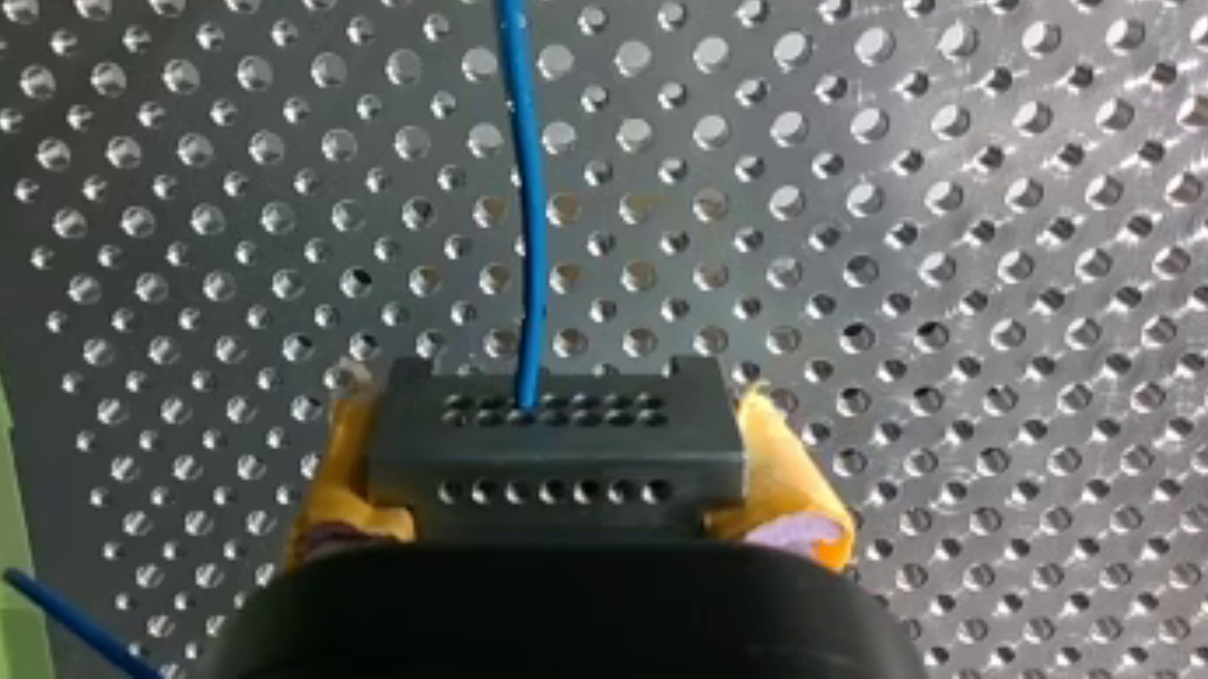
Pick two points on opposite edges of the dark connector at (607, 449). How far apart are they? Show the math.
Real size ≈ 4.5 cm
Edges: (365, 449), (744, 449)
Size in pixels = 744 - 365 = 379 px
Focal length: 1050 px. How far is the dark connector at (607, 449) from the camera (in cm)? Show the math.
Depth = focal length × real size / size in pixels = 1050 × 4.5 / 379 = 12.5 cm
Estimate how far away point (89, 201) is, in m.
0.296
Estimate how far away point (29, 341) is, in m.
0.314
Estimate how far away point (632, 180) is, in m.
0.282
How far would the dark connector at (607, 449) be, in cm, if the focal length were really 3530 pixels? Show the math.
Depth = focal length × real size / size in pixels = 3530 × 4.5 / 379 = 41.9 cm
